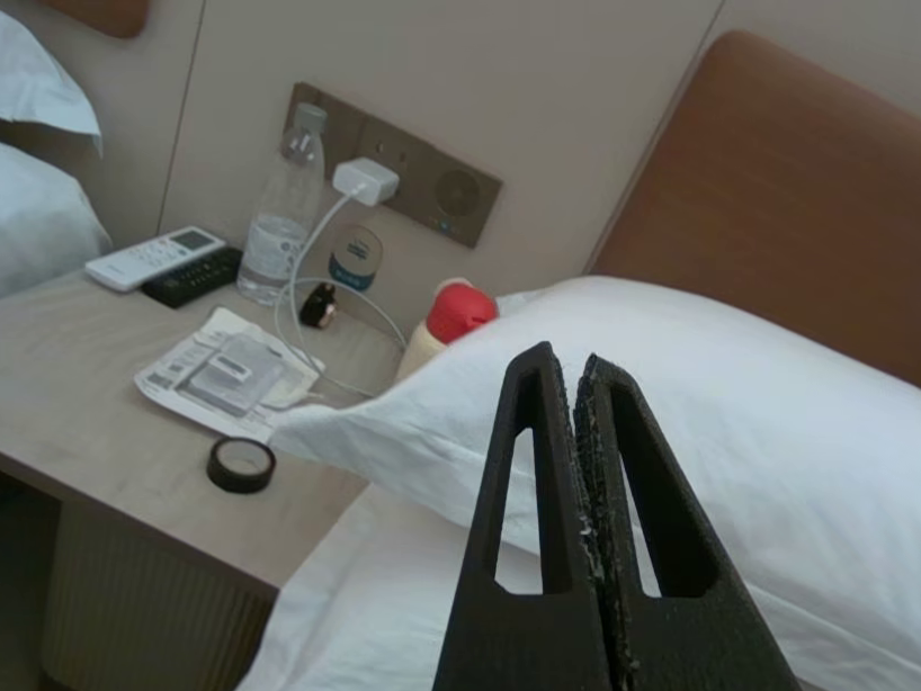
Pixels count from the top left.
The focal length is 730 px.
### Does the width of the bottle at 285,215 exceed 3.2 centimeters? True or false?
True

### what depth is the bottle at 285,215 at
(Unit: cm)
90.3

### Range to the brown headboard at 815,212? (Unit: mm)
796

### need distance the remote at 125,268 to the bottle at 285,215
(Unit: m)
0.195

